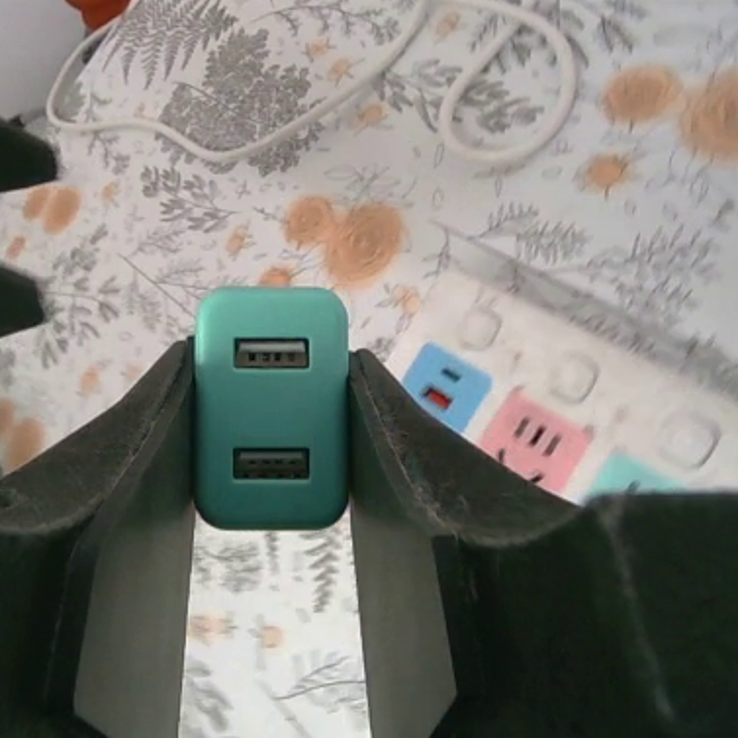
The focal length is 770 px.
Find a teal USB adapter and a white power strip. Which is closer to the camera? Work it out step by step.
Teal USB adapter: at (269, 345), depth ~ 12.8 cm
White power strip: at (582, 415), depth ~ 26.3 cm
Comparison: 12.8 < 26.3
Answer: teal USB adapter
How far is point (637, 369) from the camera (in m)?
0.26
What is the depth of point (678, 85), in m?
0.32
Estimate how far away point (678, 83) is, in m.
0.32
